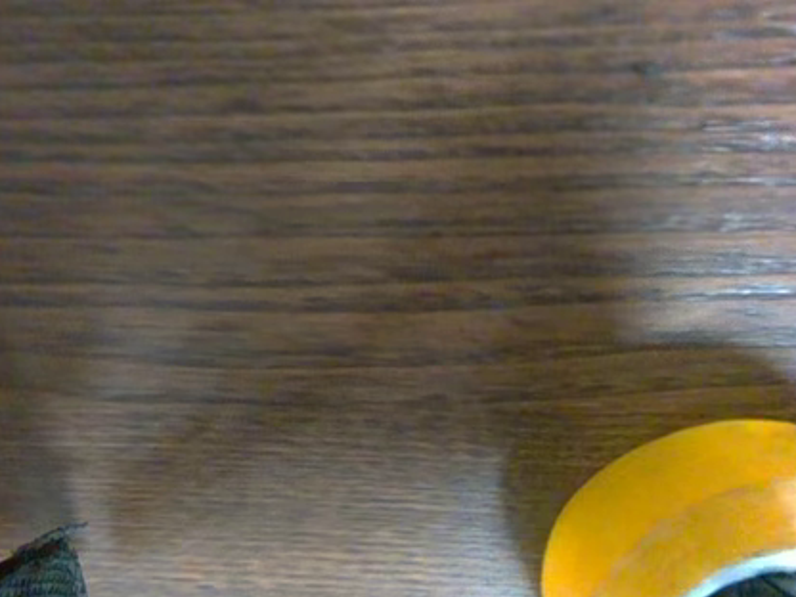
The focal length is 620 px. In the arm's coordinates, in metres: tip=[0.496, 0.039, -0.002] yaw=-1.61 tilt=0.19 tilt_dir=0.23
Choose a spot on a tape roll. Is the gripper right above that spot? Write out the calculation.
Tape roll: pixel (743, 498)
Where the gripper would land: (391, 542)
Gap right in the picture ≈ 0.044 m
Gap up in the picture ≈ 0.021 m
Picture right, in the arm's axes = (cos(yaw), sin(yaw)) = (cos(-1.61), sin(-1.61)) = (-0.039, -0.999)
Picture up, in the arm's axes = (-sin(yaw), cos(yaw)) = (0.999, -0.039)
Move = gap right · picture right + gap up · picture up = 0.044 · (-0.039, -0.999) + 0.021 · (0.999, -0.039) = (0.019, -0.045) m
Goal = tip + move = (0.496, 0.039) + (0.019, -0.045) = (0.515, -0.006) m
Distance to move = √(0.019² + (-0.045)²) = 0.049 m
Lined up (within 0.02 m)? 0.049 ≥ 0.02, so no
